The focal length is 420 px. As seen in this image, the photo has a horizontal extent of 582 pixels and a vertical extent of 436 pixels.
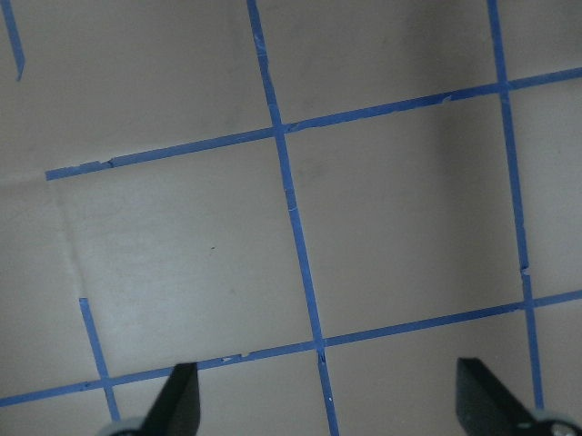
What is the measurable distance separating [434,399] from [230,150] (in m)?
0.365

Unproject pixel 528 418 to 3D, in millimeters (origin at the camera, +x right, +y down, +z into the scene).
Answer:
(61, 54, 111)

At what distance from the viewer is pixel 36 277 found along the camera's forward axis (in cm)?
45.9

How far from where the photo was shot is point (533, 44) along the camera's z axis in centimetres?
42.9

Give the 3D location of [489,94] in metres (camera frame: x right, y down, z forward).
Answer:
(0.201, -0.126, 0.436)

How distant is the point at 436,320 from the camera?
471 mm

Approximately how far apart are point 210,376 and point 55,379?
0.578ft

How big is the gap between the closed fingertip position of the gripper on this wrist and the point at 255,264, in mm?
305

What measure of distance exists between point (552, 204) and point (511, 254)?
0.069 metres

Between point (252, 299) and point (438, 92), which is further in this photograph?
point (252, 299)

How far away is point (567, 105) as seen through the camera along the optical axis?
1.437ft

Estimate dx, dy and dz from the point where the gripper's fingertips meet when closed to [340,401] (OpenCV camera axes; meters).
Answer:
(0.040, 0.154, 0.324)

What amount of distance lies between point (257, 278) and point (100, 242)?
0.571ft

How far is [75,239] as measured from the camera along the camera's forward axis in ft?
1.486

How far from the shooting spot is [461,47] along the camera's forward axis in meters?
0.428

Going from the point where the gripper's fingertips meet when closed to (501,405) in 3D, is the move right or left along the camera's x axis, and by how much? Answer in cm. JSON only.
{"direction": "right", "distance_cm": 4.6}

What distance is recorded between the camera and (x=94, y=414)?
483mm

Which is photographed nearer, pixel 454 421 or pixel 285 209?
pixel 285 209

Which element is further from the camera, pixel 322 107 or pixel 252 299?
pixel 252 299

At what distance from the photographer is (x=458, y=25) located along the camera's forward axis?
42.5 cm

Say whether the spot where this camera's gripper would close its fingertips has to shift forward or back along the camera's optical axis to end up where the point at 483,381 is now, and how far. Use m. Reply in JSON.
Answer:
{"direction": "back", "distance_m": 0.032}

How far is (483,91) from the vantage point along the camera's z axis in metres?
0.435

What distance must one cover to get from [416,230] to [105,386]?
1.285ft

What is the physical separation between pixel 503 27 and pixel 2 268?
1.930ft

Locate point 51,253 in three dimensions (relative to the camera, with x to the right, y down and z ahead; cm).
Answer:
(-26.6, 4.2, 45.5)
